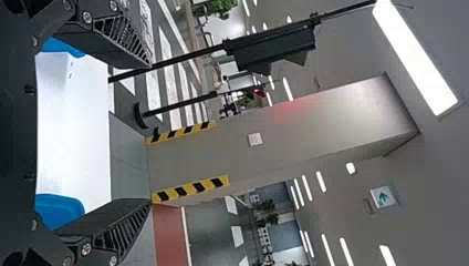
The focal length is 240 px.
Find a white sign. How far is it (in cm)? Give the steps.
Position in the image: (382, 194)
Edge pixels: (379, 188), (387, 206)
Span in the image = √((387 - 379)² + (206 - 188)²) = 20 px
Physical span ≈ 22.9 cm
Distance = focal length · physical span / span in the image = 240 · 22.9 / 20 = 274.8 cm
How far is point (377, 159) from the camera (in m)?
3.211
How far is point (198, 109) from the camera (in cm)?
612.3
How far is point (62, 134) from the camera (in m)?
0.483
